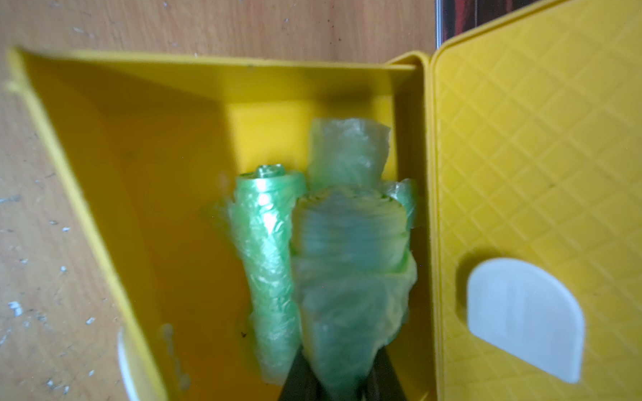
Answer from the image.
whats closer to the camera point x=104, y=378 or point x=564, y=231 point x=564, y=231
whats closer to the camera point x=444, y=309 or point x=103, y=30 point x=444, y=309
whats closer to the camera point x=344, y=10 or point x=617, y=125 point x=617, y=125
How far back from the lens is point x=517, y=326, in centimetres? 8.4 centimeters
